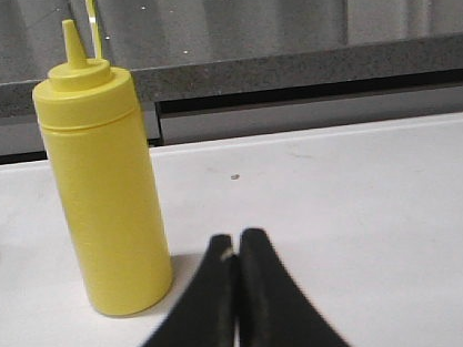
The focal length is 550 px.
Operator: I need the approach-axis distance from the fingertips to the bottle at pixel [88, 109]. Roughly is fine.
Robot: 20 centimeters more.
Operator: What is the lateral distance, with direction, from the gripper tips to the bottle at pixel [88, 109]? Roughly is fine.
Robot: Roughly 9 centimeters to the left for the bottle at pixel [88, 109].
